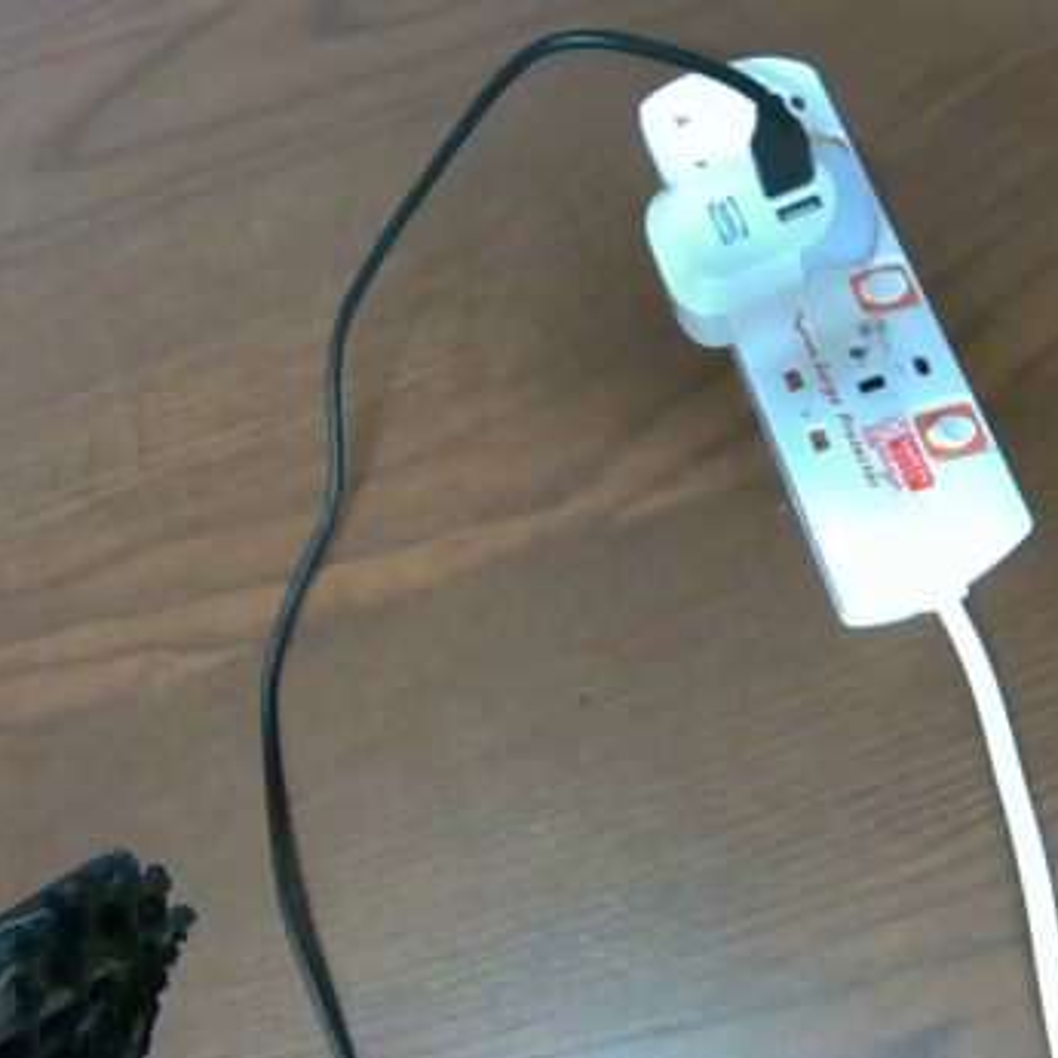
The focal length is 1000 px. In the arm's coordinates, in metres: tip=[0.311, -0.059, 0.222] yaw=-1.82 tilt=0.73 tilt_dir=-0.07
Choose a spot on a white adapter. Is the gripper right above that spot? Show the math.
White adapter: pixel (789, 274)
Spot straight below the gripper: (735, 868)
Offset right in the image ≈ 0.023 m
Offset up in the image ≈ 0.174 m
Image right, in the arm's axes = (cos(yaw), sin(yaw)) = (cos(-1.82), sin(-1.82)) = (-0.247, -0.969)
Image up, in the arm's axes = (-sin(yaw), cos(yaw)) = (0.969, -0.247)
Move = offset right × image right + offset up × image up = 0.023 × (-0.247, -0.969) + 0.174 × (0.969, -0.247) = (0.163, -0.065) m
Target = tip + move = (0.311, -0.059) + (0.163, -0.065) = (0.474, -0.124) m
Distance to move = √(0.163² + (-0.065)²) = 0.175 m
Lined up (within 0.02 m)? 0.175 ≥ 0.02, so no
